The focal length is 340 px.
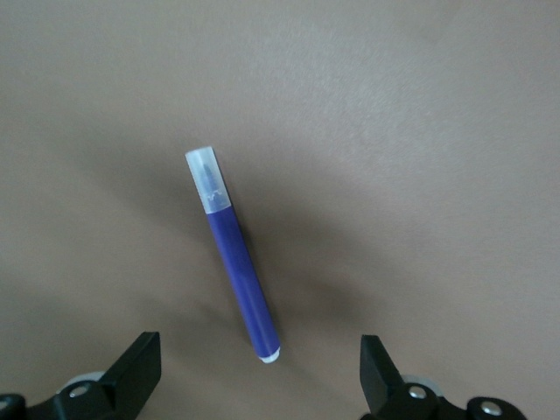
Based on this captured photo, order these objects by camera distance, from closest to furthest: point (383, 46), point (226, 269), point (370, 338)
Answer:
point (370, 338)
point (383, 46)
point (226, 269)

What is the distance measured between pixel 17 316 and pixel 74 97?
0.483ft

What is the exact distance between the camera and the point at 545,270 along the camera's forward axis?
189 mm

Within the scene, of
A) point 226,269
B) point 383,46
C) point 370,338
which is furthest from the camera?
point 226,269

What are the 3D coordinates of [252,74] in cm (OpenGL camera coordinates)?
(-1.6, 7.4, -17.9)

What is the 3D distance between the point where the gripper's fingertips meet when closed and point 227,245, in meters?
0.06

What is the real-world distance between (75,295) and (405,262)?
204 mm

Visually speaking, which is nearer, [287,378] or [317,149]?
[317,149]

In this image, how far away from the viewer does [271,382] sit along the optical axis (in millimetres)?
216

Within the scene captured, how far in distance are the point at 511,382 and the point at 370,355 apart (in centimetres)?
13.6

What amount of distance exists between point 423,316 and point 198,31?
0.20 meters

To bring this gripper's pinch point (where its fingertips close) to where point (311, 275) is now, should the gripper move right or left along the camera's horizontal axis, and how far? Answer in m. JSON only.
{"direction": "right", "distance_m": 0.027}

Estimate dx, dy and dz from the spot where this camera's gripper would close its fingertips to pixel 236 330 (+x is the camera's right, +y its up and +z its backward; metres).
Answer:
(-0.018, -0.010, -0.046)

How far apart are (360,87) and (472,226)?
0.320ft

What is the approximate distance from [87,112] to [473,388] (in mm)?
282

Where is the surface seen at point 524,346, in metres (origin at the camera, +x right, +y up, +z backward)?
(0.143, -0.079, -0.199)

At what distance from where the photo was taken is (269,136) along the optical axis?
0.18 m

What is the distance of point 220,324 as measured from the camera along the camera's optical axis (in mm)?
210

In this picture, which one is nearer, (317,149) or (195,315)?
(317,149)

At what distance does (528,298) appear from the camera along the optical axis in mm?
193

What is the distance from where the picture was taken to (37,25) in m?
0.18

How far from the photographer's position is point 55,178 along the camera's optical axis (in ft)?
0.65

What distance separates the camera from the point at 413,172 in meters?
0.18

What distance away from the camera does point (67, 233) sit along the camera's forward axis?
20.5cm

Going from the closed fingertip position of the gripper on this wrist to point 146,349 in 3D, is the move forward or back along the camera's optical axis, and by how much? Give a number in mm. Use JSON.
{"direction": "back", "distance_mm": 29}

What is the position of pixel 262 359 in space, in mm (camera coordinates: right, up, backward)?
(-13, -89, -207)

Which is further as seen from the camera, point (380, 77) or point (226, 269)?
point (226, 269)
